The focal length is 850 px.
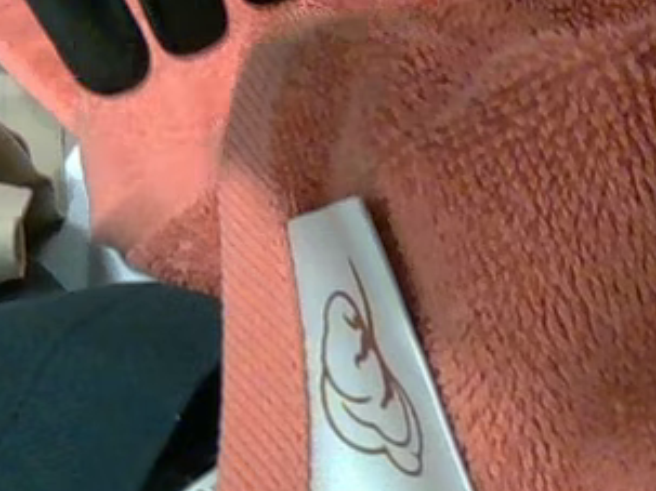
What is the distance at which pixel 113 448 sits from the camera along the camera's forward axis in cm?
17.5

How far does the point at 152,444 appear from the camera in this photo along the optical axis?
175 millimetres

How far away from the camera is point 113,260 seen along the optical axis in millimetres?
295

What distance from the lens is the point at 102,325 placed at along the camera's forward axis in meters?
0.185

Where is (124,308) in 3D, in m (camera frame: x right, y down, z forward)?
(-0.044, 0.013, 0.189)

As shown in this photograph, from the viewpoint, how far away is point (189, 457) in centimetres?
18.4

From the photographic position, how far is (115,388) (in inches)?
7.04

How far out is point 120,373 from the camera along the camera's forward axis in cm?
18.0

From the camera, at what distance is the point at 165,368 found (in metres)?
0.180

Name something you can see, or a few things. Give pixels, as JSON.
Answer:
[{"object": "white sewn-in label", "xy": [373, 375]}]
